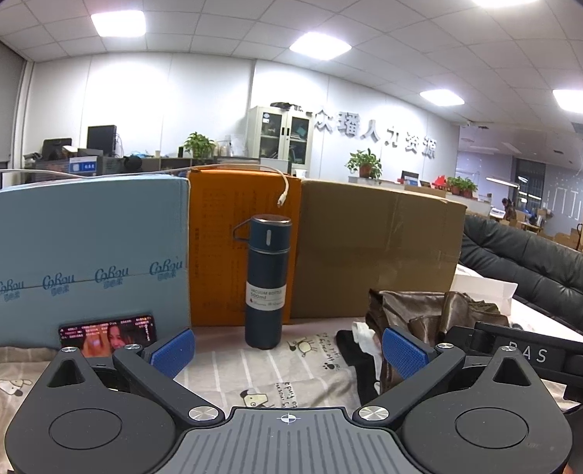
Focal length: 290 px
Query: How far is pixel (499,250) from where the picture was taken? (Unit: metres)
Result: 1.586m.
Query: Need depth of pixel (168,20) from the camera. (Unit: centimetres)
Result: Estimated at 229.9cm.
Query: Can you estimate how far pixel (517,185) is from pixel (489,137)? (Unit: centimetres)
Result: 136.4cm
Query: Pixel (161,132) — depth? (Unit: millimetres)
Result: The camera is 3453mm from pixel (161,132).
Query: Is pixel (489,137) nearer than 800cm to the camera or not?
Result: yes
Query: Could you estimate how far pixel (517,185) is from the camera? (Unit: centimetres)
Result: Estimated at 518.3cm.
